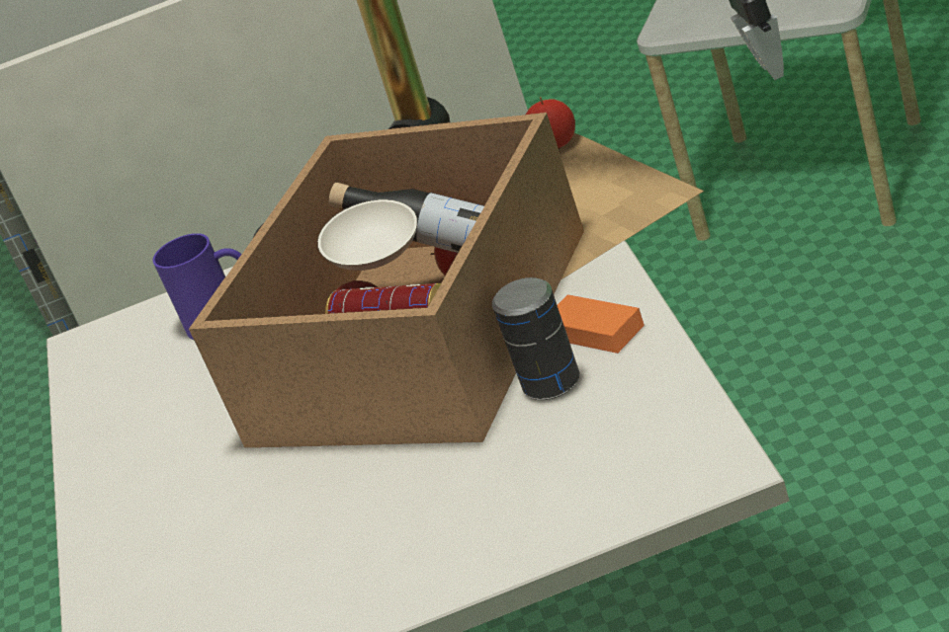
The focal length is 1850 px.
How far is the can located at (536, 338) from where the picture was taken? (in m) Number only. 1.95
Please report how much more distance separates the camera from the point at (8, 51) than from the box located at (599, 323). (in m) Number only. 1.54
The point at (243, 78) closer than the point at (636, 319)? no
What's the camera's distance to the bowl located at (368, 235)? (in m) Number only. 2.15
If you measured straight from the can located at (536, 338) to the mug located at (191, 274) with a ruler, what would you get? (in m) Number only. 0.53
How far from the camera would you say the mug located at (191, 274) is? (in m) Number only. 2.27
